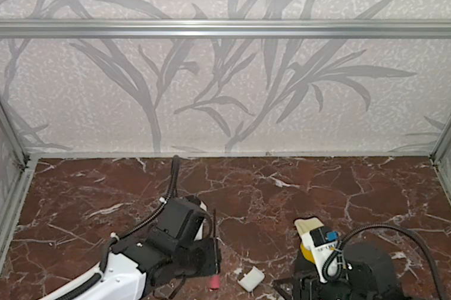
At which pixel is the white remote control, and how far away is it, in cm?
(251, 280), 100.2 cm
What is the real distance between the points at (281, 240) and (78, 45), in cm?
67.0
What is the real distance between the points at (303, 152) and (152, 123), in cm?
44.5
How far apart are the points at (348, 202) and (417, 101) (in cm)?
32.5
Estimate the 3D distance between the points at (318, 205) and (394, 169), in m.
0.263
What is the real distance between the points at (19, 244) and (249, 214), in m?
0.569
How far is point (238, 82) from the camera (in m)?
1.115
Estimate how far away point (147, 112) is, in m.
1.183
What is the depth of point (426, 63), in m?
1.080
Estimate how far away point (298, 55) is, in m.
1.054
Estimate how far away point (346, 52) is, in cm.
105.1
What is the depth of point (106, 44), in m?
1.029
